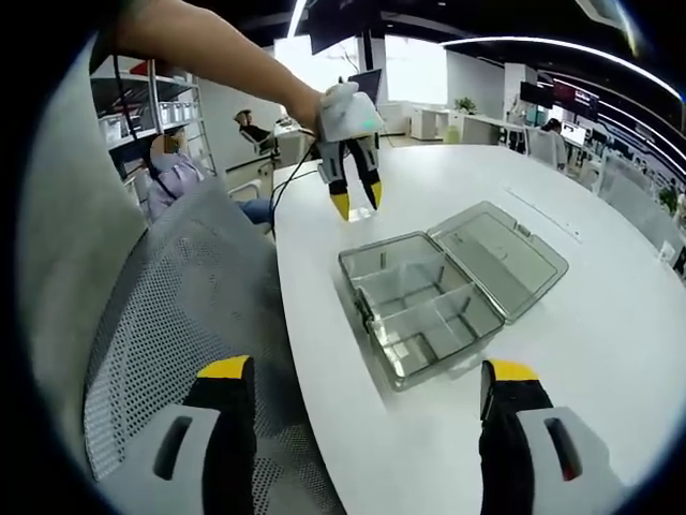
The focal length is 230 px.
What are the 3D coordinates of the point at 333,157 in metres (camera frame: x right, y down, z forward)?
(-0.038, -0.146, 0.295)

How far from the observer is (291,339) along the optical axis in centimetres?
23.3

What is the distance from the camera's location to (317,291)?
0.938 feet

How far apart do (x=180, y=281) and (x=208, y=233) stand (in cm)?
8.8

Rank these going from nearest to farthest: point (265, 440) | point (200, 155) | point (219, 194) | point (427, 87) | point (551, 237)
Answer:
point (265, 440) → point (219, 194) → point (551, 237) → point (200, 155) → point (427, 87)

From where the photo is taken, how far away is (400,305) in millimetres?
257

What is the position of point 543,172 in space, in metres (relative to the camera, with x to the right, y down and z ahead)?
(0.809, -0.391, 0.695)

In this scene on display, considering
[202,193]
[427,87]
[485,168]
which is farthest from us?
[427,87]

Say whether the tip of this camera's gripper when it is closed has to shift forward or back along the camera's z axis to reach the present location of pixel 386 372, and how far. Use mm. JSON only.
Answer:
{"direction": "forward", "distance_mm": 70}

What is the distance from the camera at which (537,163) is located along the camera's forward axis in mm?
797

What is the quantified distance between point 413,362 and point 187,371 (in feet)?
0.684

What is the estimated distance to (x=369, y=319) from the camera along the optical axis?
0.197 m

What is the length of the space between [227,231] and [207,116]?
4.497m

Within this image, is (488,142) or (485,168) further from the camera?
(488,142)

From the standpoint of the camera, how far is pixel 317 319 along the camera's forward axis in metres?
0.253

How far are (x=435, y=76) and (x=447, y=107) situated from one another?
787 mm

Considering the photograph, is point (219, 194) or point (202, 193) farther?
point (219, 194)

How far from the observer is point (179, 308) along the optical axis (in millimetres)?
158

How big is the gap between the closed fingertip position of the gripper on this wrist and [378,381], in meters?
0.087

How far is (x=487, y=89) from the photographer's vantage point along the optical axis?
143.93 inches

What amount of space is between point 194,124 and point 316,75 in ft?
7.366

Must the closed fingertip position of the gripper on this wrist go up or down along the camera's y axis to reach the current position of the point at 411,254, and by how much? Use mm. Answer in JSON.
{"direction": "up", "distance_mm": 63}

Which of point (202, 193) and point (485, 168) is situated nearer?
point (202, 193)

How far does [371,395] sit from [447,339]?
98 millimetres

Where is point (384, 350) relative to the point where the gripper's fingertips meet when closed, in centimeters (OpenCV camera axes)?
(0.8, 1.6, 4.3)

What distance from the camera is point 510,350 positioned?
0.195m

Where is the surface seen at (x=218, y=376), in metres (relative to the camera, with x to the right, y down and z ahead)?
(-0.064, 0.052, 0.078)
